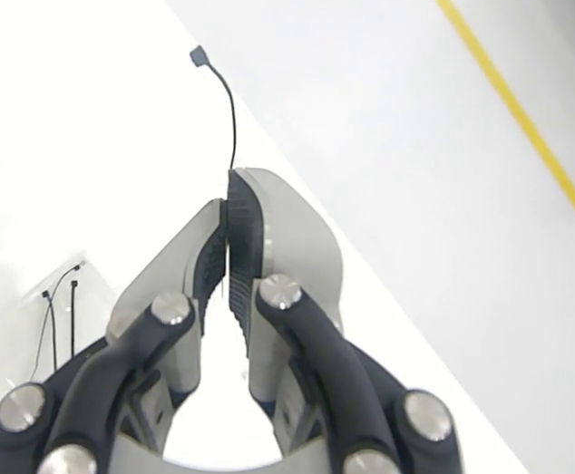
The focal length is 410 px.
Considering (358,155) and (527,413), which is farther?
(527,413)

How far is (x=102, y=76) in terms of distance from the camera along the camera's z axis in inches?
13.38

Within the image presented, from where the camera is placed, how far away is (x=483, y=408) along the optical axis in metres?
1.53

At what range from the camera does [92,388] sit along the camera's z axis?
6.9 centimetres

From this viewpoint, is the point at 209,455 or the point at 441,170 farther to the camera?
the point at 441,170

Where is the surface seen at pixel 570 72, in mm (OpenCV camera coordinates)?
(1400, -848, 2226)

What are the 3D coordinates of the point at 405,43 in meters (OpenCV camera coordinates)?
(0.463, -0.786, 1.646)

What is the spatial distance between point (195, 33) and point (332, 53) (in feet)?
1.72

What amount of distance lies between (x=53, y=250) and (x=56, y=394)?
0.27m

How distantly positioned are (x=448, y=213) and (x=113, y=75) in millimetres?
1468

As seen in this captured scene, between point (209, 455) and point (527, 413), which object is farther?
point (527, 413)

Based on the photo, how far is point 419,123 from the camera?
161.1cm

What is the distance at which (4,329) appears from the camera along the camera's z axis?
0.905 feet

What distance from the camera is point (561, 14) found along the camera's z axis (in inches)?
90.63

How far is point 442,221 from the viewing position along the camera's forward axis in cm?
158.5

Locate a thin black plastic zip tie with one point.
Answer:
[233,129]

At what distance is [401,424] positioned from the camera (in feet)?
0.25

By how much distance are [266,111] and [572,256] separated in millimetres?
1510
